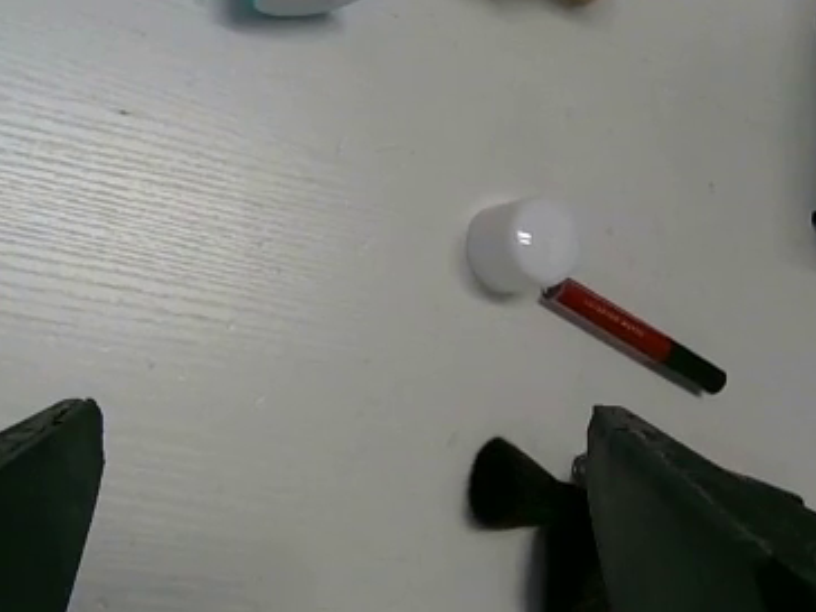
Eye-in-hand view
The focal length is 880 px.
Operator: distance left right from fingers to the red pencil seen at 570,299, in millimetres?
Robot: 87 mm right to line up with the red pencil seen at 570,299.
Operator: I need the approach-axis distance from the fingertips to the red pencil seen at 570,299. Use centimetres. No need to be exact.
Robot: 16 cm forward.
